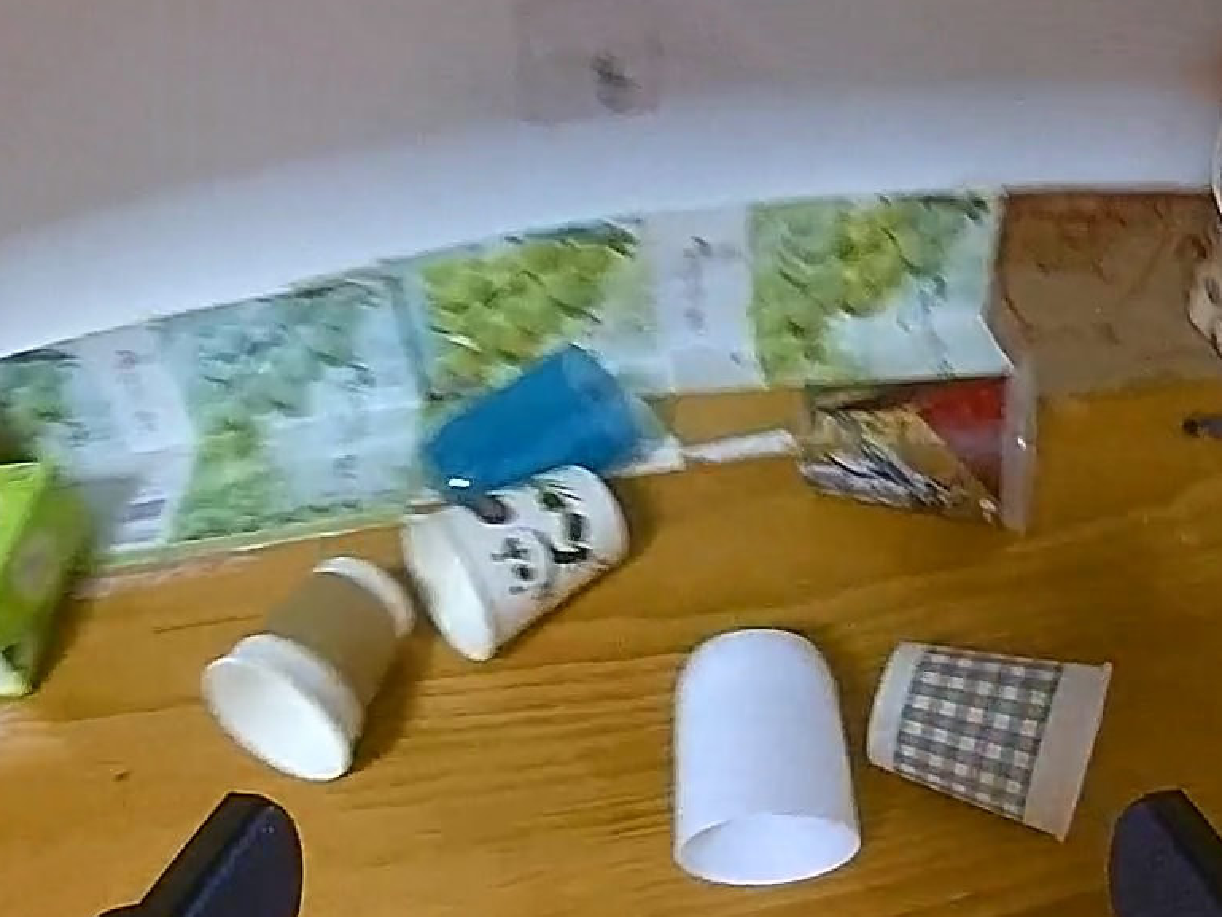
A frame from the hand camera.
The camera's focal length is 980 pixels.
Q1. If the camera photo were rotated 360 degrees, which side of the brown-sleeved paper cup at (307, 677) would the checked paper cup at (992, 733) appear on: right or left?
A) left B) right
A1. B)

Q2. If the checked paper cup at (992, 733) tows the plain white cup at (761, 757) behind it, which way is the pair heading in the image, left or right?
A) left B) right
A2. B)

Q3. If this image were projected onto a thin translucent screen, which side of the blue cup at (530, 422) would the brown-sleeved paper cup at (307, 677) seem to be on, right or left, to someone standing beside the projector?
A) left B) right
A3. A)

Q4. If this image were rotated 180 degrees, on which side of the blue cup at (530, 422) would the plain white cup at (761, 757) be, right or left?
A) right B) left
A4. B)

